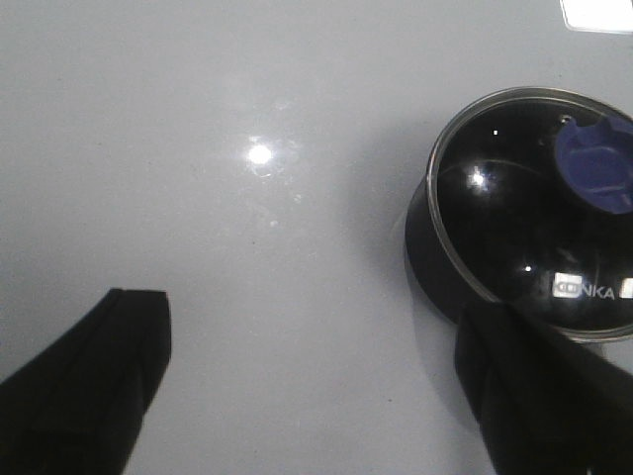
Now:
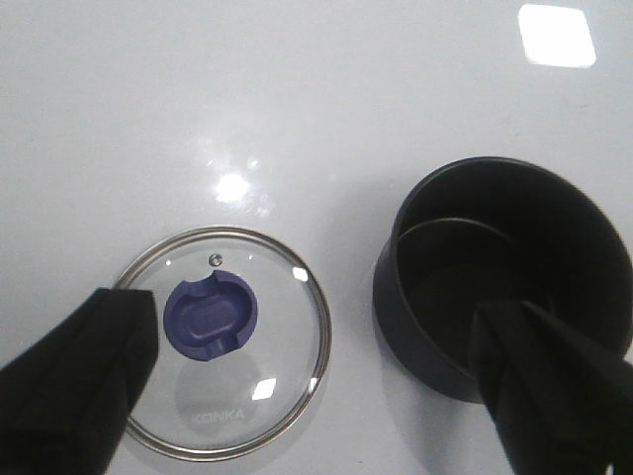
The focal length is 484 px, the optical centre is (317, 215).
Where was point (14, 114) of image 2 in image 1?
[40, 55]
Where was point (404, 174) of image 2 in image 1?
[438, 116]
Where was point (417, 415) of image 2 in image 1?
[449, 357]
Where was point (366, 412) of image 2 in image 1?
[396, 353]
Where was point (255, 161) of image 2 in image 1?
[283, 103]
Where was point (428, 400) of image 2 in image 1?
hidden
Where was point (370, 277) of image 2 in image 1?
[401, 221]
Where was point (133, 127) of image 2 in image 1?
[158, 68]
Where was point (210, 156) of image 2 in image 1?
[236, 98]
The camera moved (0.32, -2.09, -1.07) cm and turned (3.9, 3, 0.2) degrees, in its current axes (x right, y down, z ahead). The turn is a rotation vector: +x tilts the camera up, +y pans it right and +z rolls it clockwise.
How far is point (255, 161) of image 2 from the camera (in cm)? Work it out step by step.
Same point in image 1: (283, 103)
Lens distortion: small
With the camera's turn undone = (283, 103) rotated by (-3.9, -3, -0.2) degrees = (258, 137)
Shift in y = 137 − 161 = -24 px
Pixels from centre = 137 − 215 = -78 px
Depth = (focal length × move down − pixels from centre × move ahead) / shift = (484 × (-2.09) − (-78) × (-1.07)) / (-24) = (-1011.56 − 83.46) / (-24) = -1095.02 / (-24) = 45.6 cm
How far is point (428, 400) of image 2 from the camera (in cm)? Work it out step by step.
Same point in image 1: hidden, so can't triangulate
Depth by eye ≈ 37.1 cm
